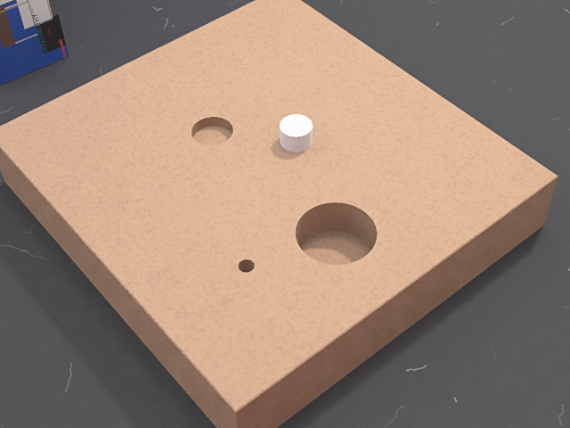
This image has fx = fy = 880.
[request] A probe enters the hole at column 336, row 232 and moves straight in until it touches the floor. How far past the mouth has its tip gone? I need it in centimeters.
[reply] 1.9
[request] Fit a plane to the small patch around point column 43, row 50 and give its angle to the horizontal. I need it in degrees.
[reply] 90
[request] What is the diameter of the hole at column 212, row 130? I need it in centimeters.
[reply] 1.9
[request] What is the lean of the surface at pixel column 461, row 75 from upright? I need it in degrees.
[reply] 90
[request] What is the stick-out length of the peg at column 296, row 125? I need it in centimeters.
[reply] 1.0
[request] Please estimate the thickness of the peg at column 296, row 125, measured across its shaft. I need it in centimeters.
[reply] 1.4
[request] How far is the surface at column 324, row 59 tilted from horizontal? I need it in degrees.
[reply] 0
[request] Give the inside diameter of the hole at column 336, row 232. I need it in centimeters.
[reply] 3.4
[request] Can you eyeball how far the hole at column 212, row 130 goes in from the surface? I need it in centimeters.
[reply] 0.6
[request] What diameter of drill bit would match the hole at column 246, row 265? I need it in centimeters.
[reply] 0.7
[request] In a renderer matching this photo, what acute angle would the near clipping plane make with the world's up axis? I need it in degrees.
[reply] 48
